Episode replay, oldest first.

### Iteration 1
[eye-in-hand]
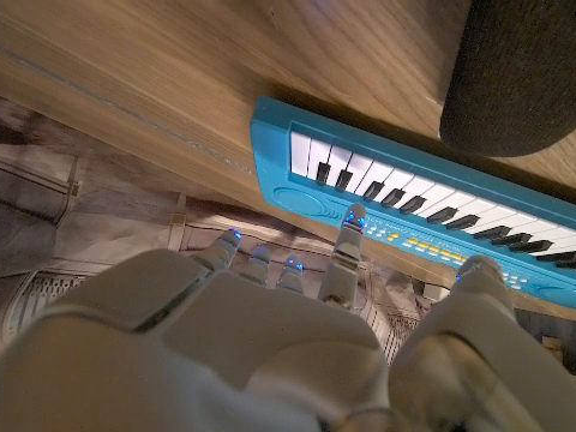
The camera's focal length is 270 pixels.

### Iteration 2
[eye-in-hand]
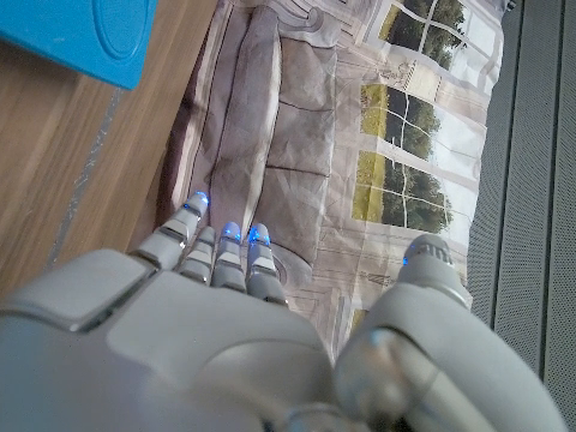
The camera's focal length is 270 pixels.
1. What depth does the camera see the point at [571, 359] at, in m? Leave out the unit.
1.063
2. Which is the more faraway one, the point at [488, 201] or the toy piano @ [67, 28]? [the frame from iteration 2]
point at [488, 201]
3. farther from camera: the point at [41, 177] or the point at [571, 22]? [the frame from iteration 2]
point at [571, 22]
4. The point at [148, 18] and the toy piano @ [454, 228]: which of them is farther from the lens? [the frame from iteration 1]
toy piano @ [454, 228]
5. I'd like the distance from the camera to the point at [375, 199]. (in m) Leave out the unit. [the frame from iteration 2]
0.636
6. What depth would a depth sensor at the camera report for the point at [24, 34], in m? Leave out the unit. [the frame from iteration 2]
0.111
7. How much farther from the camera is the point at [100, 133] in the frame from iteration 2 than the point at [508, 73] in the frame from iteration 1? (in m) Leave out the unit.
0.180
